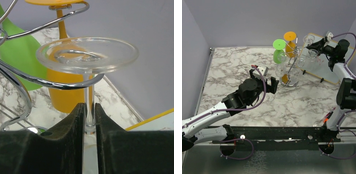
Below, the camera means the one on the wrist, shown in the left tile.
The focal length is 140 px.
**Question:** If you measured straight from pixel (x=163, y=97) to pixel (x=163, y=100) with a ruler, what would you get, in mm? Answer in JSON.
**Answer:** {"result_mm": 10}

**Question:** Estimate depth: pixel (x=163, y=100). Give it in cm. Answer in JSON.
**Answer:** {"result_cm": 39.5}

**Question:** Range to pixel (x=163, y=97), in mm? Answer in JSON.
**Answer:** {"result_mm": 394}

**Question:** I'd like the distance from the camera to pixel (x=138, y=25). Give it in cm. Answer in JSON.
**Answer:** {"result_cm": 39.6}

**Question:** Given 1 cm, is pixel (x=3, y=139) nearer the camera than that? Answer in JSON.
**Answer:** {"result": false}

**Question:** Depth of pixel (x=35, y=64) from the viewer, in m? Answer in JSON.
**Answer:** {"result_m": 0.257}

